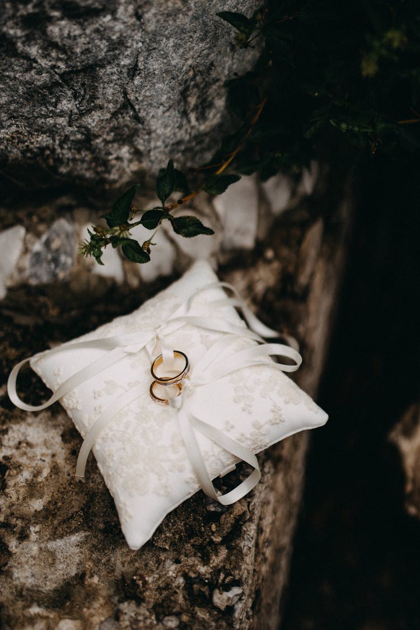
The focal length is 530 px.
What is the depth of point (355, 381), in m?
0.451
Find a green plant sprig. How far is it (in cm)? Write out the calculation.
Position in the image: (162, 211)
Endpoints: (84, 256), (266, 99)
Size in pixels = sqrt((266 - 84)**2 + (256 - 99)**2) = 240 px
Physical size ~ 13.4 cm
Depth = focal length * physical size / size in pixels = 530 * 13.4 / 240 = 29.6 cm
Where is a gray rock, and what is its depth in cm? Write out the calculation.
Position in the image: (53, 253)
Endpoints: (38, 283), (68, 222)
Size in pixels = sqrt((68 - 38)**2 + (283 - 222)**2) = 68 px
Physical size ~ 4.7 cm
Depth = focal length * physical size / size in pixels = 530 * 4.7 / 68 = 36.6 cm
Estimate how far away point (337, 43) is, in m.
0.293
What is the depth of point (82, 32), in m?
0.284
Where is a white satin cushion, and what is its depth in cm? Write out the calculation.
Position in the image: (154, 427)
Endpoints: (94, 444), (270, 359)
Size in pixels = sqrt((270 - 94)**2 + (444 - 359)**2) = 195 px
Physical size ~ 11.0 cm
Depth = focal length * physical size / size in pixels = 530 * 11.0 / 195 = 29.9 cm
